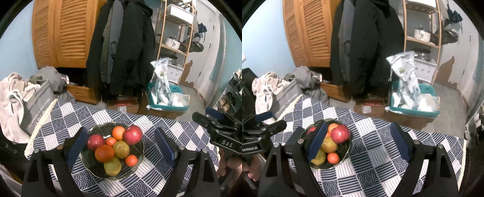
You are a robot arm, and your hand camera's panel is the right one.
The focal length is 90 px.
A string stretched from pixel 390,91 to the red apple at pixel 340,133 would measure 46.4 cm.
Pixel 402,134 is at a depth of 8.2 cm.
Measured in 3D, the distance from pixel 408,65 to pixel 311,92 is 92.8 cm.
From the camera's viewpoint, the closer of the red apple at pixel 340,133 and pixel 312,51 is the red apple at pixel 340,133.
